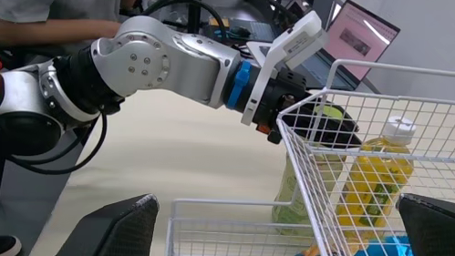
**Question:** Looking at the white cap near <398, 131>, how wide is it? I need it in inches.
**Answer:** 1.2 in

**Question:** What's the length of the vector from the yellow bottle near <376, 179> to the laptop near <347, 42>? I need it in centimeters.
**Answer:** 104.1 cm

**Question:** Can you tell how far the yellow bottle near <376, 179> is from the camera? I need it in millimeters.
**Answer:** 359 mm

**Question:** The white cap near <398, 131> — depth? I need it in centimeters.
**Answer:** 34.9 cm

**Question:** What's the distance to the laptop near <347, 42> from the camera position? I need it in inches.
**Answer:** 49.8 in

